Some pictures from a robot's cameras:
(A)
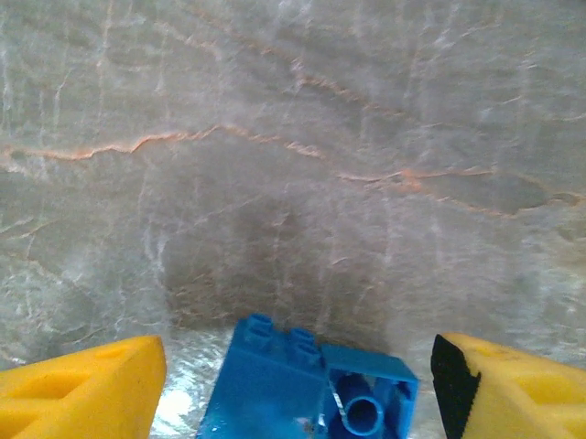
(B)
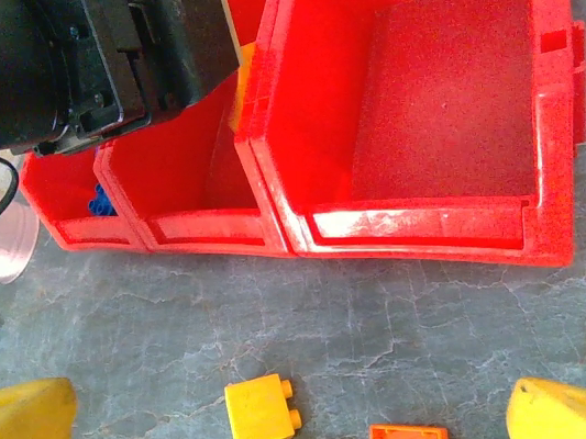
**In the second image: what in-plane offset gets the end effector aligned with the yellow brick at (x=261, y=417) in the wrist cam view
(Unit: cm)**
1.5 cm left / 10.2 cm down

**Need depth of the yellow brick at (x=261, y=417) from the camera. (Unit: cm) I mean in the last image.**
About 21.4 cm

